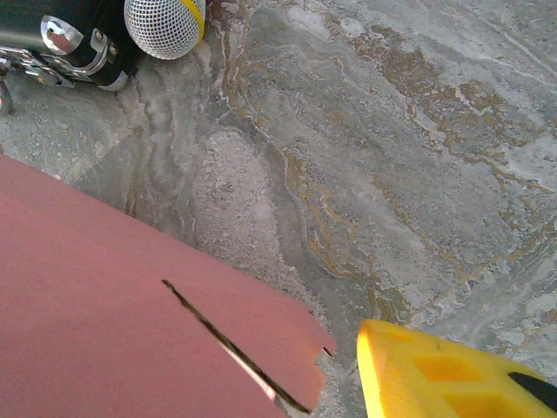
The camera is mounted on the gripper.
Straight-line distance, pixel [505, 239] to pixel [195, 202] in inches? Write numbers in words. seven inches
Does pixel [26, 137] lie farther from the camera than pixel [505, 239]? Return a boolean. true
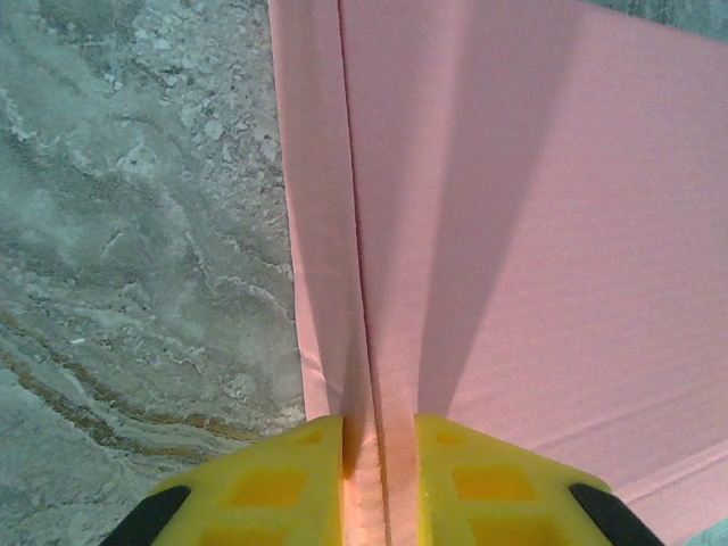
Straight-line distance, the paper box at [512, 228] to pixel [278, 407] in inches? Write numbers in words. three inches
Does the paper box at [512, 228] lie farther from the camera than pixel [125, 473]? Return a boolean. true
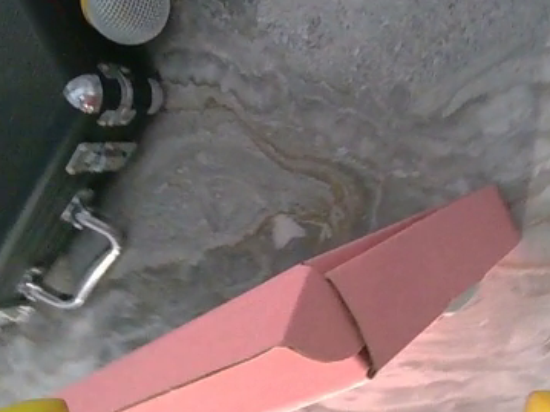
Straight-line distance, pixel [190, 265] to pixel [72, 34] in inches? Write numbers in words. six inches
Does pixel [449, 54] lie farther from the camera than pixel [284, 146]? Return a boolean. false
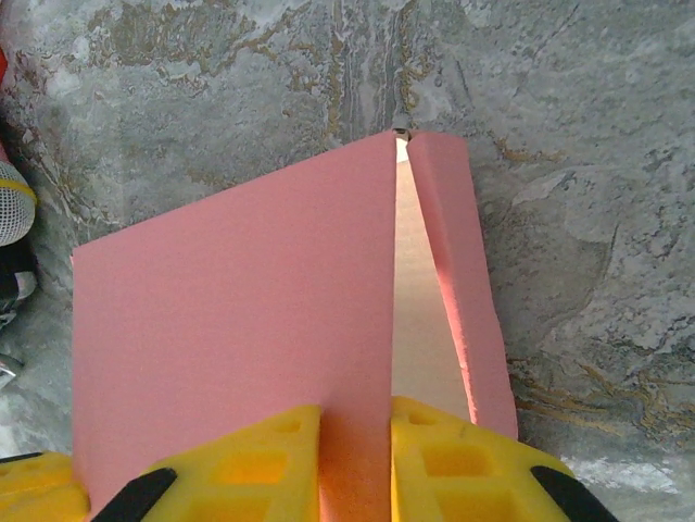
Straight-line distance, the pink panel at [228, 315] to pixel [469, 56] in inches? Write numbers in words. four inches
Does pixel [24, 251] lie farther from the camera than the pink panel at [228, 315]? Return a boolean. true
